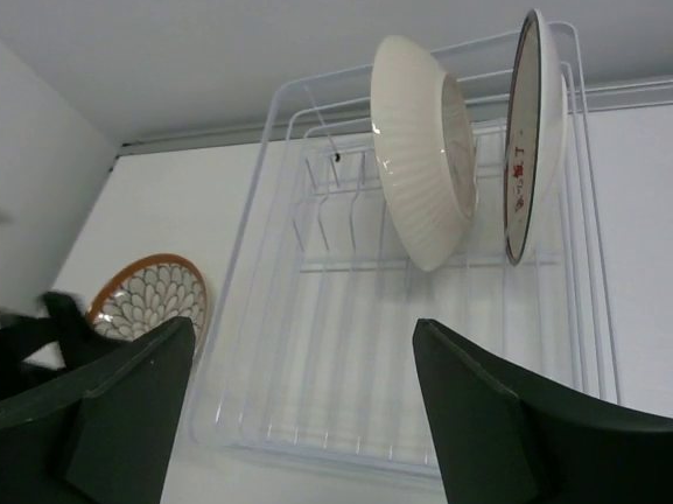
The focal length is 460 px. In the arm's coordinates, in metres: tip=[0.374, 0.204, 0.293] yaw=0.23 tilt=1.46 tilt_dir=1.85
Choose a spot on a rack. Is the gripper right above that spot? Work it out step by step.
Rack: pixel (265, 364)
Going straight down, the gripper lands at: (457, 475)
Error right in the picture ≈ -0.181 m
Error up in the picture ≈ 0.125 m
Picture right, in the arm's axes = (cos(yaw), sin(yaw)) = (cos(0.23), sin(0.23)) = (0.974, 0.228)
Picture up, in the arm's axes = (-sin(yaw), cos(yaw)) = (-0.228, 0.974)
Move = error right * picture right + error up * picture up = -0.181 * (0.974, 0.228) + 0.125 * (-0.228, 0.974) = (-0.205, 0.080) m
Target = tip + move = (0.374, 0.204) + (-0.205, 0.080) = (0.169, 0.284) m
Length of the move = sqrt((-0.205)^2 + 0.080^2) = 0.220 m
Lined up (within 0.02 m)? 0.220 >= 0.02, so no
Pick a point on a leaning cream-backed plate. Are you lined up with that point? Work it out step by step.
Leaning cream-backed plate: pixel (422, 148)
Going straight down, the gripper lands at: (457, 475)
Error right in the picture ≈ 0.040 m (measured in the arm's xy plane; from this camera angle, the point appears left of the landing spot)
Error up in the picture ≈ 0.192 m
Picture right, in the arm's axes = (cos(yaw), sin(yaw)) = (cos(0.23), sin(0.23)) = (0.974, 0.228)
Picture up, in the arm's axes = (-sin(yaw), cos(yaw)) = (-0.228, 0.974)
Move = error right * picture right + error up * picture up = 0.040 * (0.974, 0.228) + 0.192 * (-0.228, 0.974) = (-0.005, 0.196) m
Target = tip + move = (0.374, 0.204) + (-0.005, 0.196) = (0.369, 0.400) m
Length of the move = sqrt((-0.005)^2 + 0.196^2) = 0.196 m
Lined up (within 0.02 m)? 0.196 >= 0.02, so no
